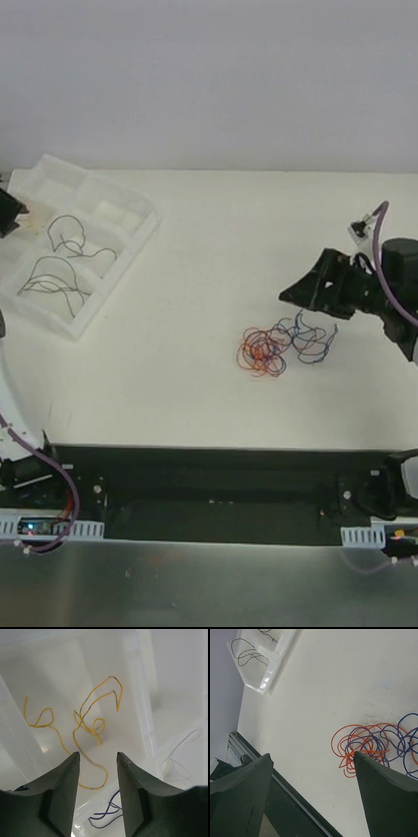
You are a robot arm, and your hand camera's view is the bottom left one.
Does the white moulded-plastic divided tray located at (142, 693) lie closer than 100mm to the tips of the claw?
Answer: yes
